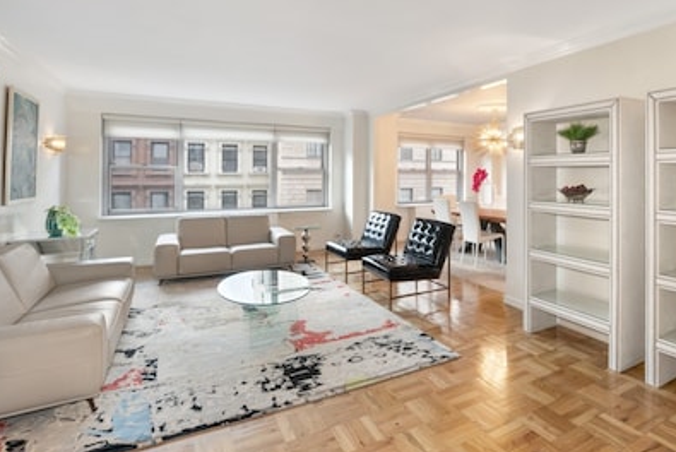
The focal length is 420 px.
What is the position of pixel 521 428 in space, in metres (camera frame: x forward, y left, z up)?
(2.16, -0.98, -1.05)

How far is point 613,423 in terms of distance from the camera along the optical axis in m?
2.13

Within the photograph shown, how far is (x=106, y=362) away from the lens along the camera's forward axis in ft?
9.03

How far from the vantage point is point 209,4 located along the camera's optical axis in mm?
2781

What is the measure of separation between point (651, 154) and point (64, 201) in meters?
6.60

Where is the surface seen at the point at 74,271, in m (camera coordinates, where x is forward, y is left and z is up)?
(3.99, 2.16, -0.34)

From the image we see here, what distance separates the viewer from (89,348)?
2.54 meters

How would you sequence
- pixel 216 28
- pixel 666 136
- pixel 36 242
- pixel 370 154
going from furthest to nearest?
1. pixel 370 154
2. pixel 36 242
3. pixel 216 28
4. pixel 666 136

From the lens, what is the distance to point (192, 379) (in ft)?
9.72

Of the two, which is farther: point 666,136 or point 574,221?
point 574,221

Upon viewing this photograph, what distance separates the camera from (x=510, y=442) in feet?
6.78

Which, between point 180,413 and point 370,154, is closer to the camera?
point 180,413

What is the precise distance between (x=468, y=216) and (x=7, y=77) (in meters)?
4.99

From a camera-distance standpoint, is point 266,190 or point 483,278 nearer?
point 483,278

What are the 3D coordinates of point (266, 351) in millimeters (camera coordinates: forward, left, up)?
(3297, 481, -901)

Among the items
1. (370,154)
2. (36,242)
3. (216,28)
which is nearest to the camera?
(216,28)

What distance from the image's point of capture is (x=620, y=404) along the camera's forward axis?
2.28 meters

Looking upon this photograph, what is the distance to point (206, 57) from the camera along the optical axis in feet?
13.3

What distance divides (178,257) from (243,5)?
3.28 meters

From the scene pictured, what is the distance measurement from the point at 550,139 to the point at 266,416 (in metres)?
2.94

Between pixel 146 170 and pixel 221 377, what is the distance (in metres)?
4.42

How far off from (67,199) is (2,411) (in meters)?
4.28

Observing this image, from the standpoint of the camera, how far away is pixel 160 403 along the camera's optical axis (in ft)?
8.85
